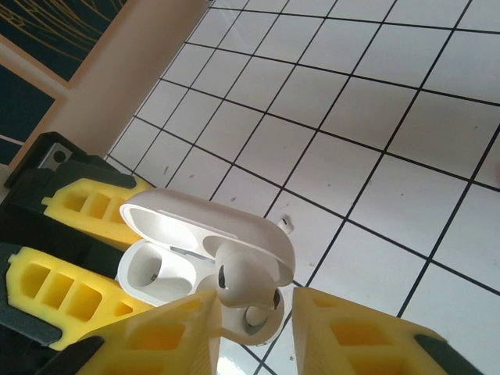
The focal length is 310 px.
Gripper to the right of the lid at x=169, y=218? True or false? True.
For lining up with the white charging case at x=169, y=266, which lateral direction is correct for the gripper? Left.
